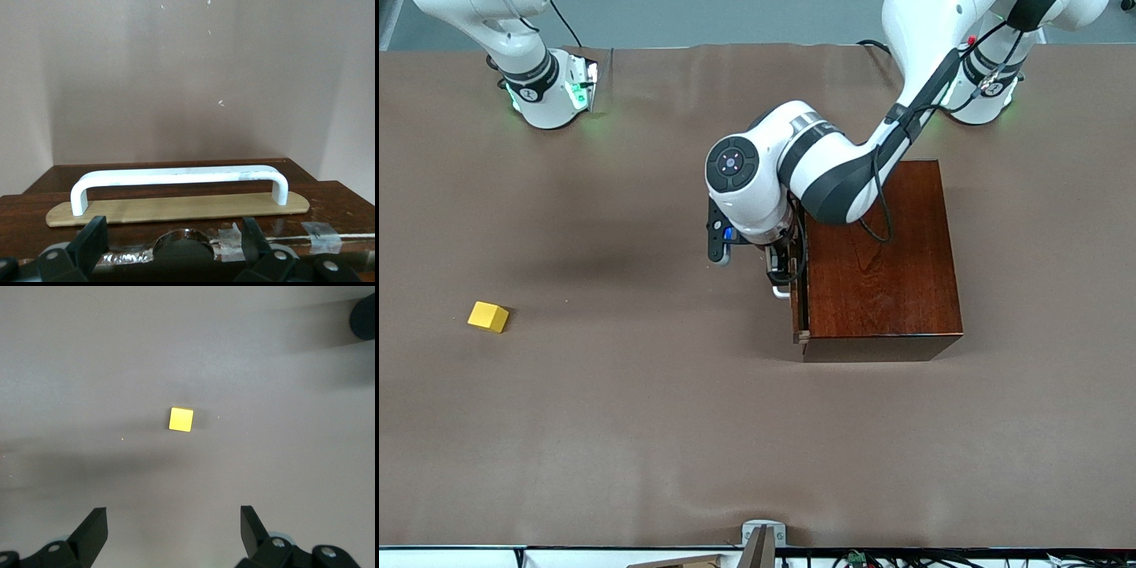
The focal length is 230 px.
Q1. my fingertips and the white handle @ [176, 179]: how far apart?
A1. 3.6 centimeters.

